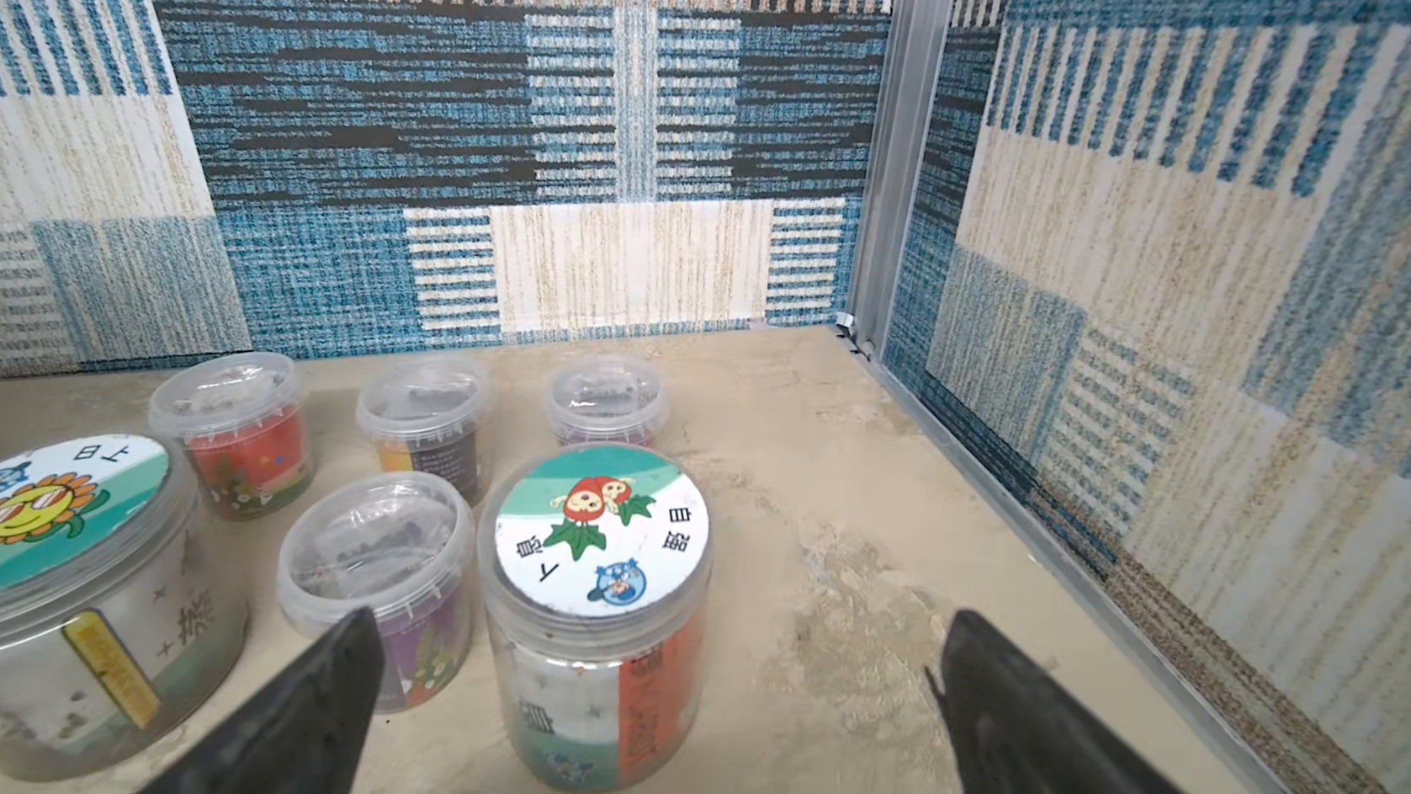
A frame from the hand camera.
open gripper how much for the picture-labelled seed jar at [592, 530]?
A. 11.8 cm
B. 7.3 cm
B. 7.3 cm
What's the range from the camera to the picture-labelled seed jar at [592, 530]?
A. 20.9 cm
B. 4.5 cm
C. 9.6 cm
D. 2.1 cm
A. 20.9 cm
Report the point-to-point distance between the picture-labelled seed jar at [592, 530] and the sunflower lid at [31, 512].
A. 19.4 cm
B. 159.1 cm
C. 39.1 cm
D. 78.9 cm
A. 19.4 cm
